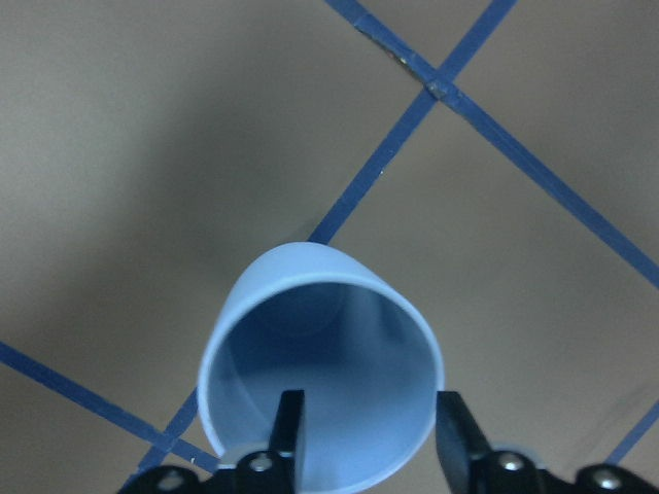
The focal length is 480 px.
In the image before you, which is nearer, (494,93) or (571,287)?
(494,93)

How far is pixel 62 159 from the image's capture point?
0.845 ft

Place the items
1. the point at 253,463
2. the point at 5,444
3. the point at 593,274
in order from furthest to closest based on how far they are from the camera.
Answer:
the point at 593,274, the point at 5,444, the point at 253,463

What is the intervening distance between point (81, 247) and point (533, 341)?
29.1 cm

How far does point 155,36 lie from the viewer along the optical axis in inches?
9.99

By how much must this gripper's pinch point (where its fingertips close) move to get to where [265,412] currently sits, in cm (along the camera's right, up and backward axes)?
(-4.4, -1.9, -6.2)

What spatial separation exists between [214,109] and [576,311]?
268mm

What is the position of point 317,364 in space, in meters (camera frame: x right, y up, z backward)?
(-0.009, -0.066, -0.263)

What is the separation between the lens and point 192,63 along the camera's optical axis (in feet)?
0.849

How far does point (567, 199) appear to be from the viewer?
304mm

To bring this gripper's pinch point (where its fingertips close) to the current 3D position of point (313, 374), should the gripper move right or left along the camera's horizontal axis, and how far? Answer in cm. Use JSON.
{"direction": "left", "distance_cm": 2.3}

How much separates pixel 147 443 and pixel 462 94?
28.7cm

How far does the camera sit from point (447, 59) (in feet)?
0.911

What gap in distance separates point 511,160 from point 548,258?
71mm

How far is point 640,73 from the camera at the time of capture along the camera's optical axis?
0.298 m

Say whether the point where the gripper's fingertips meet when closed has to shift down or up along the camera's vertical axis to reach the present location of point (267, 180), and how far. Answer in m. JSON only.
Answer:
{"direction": "up", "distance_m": 0.096}

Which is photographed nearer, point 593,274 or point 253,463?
point 253,463

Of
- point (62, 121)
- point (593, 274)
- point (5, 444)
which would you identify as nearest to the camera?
point (62, 121)

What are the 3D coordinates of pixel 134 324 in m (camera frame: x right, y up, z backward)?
(-0.117, -0.046, -0.280)

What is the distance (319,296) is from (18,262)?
0.556 ft

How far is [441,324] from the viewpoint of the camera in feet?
1.020

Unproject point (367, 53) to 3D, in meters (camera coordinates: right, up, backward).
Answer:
(0.019, 0.110, -0.271)

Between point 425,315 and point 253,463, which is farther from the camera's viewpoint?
point 425,315

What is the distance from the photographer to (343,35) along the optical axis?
0.268m

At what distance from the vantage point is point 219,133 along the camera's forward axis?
26.7cm

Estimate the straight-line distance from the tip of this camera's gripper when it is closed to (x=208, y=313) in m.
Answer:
0.154

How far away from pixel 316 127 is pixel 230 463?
0.194 metres
